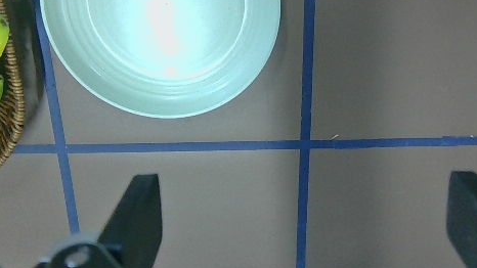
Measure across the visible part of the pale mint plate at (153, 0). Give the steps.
True span ~ 19.6 cm
Edge pixels: (41, 0), (278, 0)
Apparent span = 278 - 41 = 237 px
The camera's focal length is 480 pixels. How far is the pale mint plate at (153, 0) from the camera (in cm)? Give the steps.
Depth = focal length * true span / apparent span = 480 * 19.6 / 237 = 39.7 cm
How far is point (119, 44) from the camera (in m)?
0.424
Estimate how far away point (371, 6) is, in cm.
42.9
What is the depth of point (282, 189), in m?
0.493
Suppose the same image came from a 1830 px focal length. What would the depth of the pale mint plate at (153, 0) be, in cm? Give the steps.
Depth = focal length * true span / apparent span = 1830 * 19.6 / 237 = 151.3 cm
